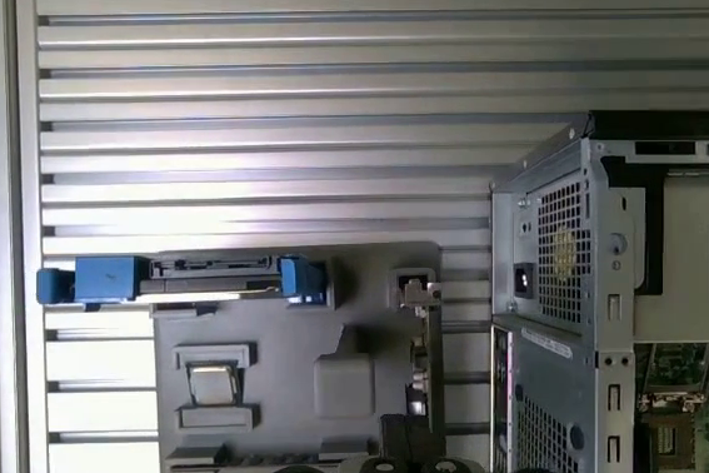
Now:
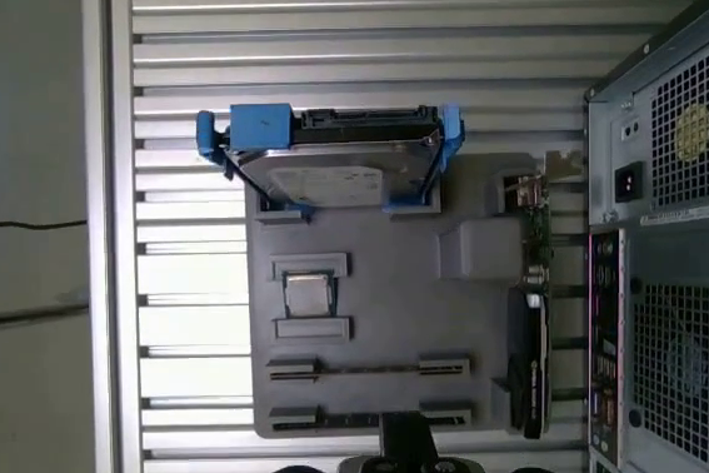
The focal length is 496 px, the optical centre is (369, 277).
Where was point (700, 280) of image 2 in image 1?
[557, 413]
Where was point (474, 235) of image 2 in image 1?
[324, 377]
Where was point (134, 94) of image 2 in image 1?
[42, 182]
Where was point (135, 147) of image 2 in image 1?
[44, 234]
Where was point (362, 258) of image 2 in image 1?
[266, 348]
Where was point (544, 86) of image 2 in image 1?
[450, 175]
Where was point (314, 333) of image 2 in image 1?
[218, 423]
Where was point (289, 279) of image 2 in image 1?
[193, 370]
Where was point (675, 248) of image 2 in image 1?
[542, 371]
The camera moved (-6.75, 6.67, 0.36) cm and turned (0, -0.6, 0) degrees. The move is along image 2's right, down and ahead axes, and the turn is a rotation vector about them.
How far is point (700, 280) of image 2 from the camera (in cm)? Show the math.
Same point in image 1: (557, 413)
Lens distortion: small
Without the rotation = (557, 413) rotated by (0, 0.6, 0) degrees = (563, 414)
Shift in x = 563 − 700 = -137 px
Pixels from centre = 563 − 369 = 194 px
Depth = (focal length × move right − pixels from centre × move ahead) / shift = (496 × (-6.75) − 194 × 0.36) / (-137) = (-3348 − 69.84) / (-137) = -3417.84 / (-137) = 24.9 cm
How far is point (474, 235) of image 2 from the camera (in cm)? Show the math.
Same point in image 1: (324, 377)
Lens distortion: small
Without the rotation = (324, 377) rotated by (0, 0.6, 0) degrees = (329, 377)
Shift in x = 329 − 474 = -145 px
Pixels from centre = 329 − 369 = -40 px
Depth = (focal length × move right − pixels from centre × move ahead) / shift = (496 × (-6.75) − (-40) × 0.36) / (-145) = (-3348 − (-14.4)) / (-145) = -3333.6 / (-145) = 23.0 cm
